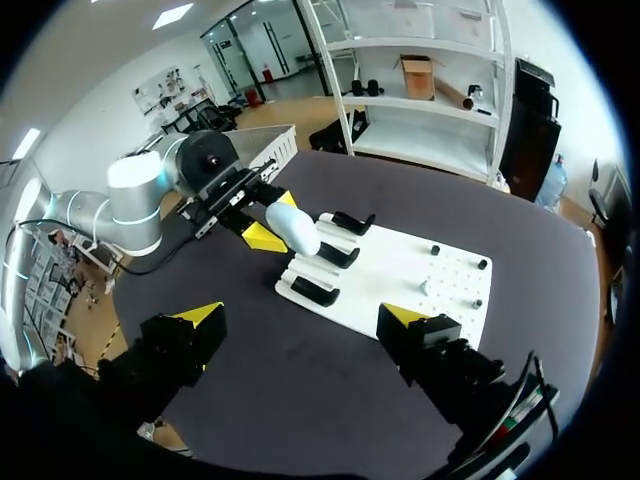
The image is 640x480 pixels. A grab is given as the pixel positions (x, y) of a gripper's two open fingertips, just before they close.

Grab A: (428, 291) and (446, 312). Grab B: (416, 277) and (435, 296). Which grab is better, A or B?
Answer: B

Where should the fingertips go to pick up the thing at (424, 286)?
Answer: [[405, 278], [444, 294]]

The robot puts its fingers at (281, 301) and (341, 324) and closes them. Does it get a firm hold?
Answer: No

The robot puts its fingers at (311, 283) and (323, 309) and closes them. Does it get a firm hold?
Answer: No

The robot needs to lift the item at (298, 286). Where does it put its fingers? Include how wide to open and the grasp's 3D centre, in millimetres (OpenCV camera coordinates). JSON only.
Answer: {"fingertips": [[309, 309], [325, 282]], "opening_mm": 42, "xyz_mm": [13, 83, 271]}

